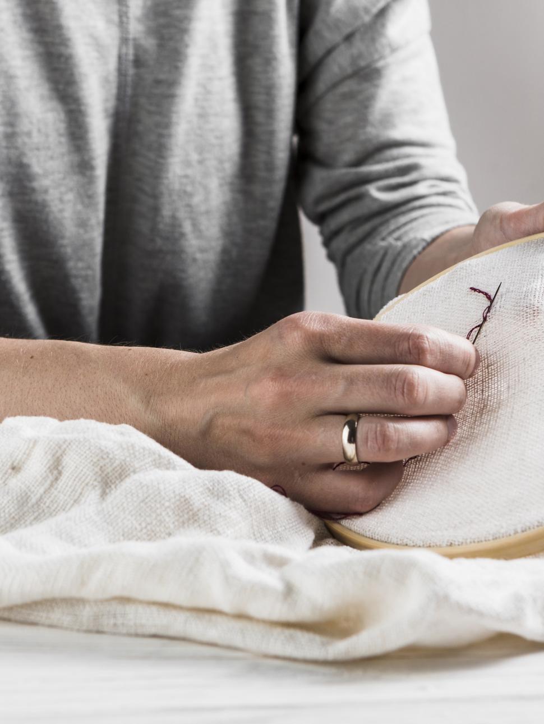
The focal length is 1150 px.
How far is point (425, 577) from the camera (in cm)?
36.0
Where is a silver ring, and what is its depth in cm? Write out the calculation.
Position in the image: (350, 439)
Edge pixels: (349, 464), (351, 412)
Span in the image = √((351 − 349)² + (464 − 412)²) = 52 px
Physical span ≈ 2.0 cm
Distance from the camera = focal length × physical span / span in the image = 1150 × 2.0 / 52 = 44.2 cm
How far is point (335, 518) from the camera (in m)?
0.459
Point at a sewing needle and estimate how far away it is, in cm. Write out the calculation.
Position in the image: (487, 315)
Edge pixels: (473, 344), (501, 282)
Span in the image = √((501 − 473)² + (344 − 282)²) = 68 px
Physical span ≈ 2.8 cm
Distance from the camera = focal length × physical span / span in the image = 1150 × 2.8 / 68 = 47.4 cm
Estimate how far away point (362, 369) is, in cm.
45.3
